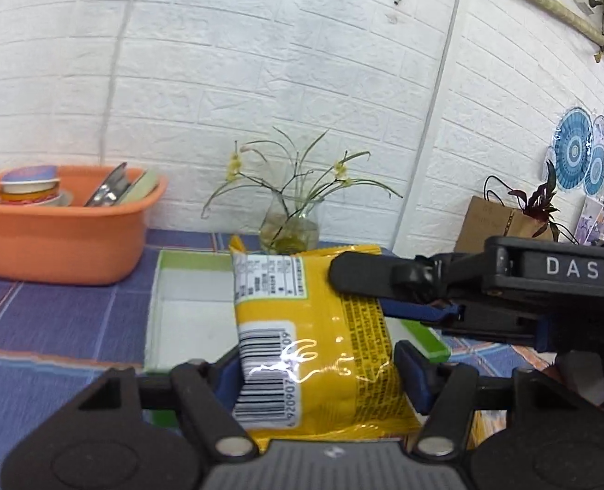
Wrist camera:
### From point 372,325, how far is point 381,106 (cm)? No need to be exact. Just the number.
65

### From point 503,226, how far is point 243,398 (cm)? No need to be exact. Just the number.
81

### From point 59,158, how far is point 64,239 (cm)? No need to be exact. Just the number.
30

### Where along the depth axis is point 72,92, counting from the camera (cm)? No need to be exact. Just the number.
49

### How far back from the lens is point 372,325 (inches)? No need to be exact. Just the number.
5

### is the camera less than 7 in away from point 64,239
No

